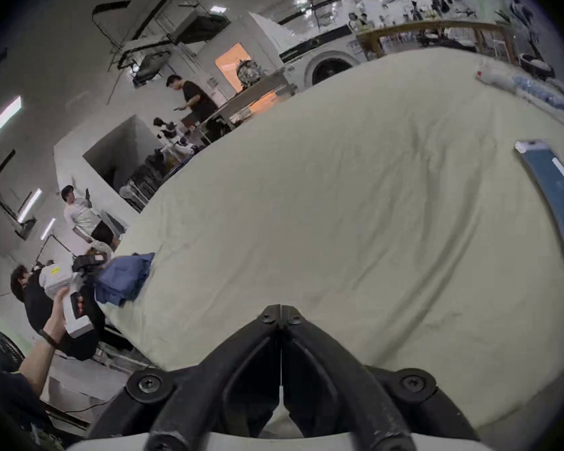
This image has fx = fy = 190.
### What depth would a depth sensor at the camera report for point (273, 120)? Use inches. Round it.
26

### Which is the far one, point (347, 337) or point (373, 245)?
point (373, 245)

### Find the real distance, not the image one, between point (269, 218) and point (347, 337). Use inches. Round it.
7

